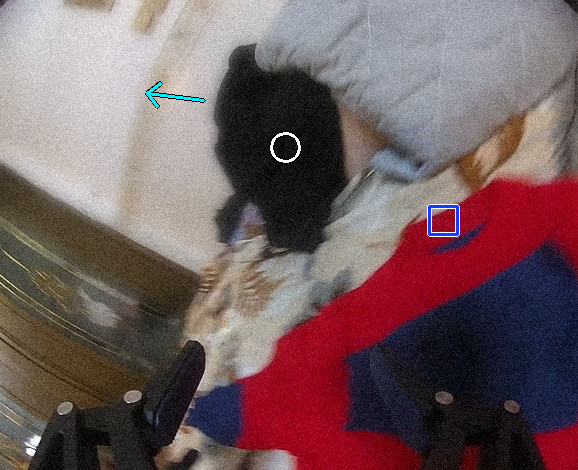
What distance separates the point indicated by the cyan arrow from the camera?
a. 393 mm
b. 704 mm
b. 704 mm
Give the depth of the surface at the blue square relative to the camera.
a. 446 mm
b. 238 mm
b. 238 mm
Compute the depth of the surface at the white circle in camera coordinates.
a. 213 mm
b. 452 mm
b. 452 mm
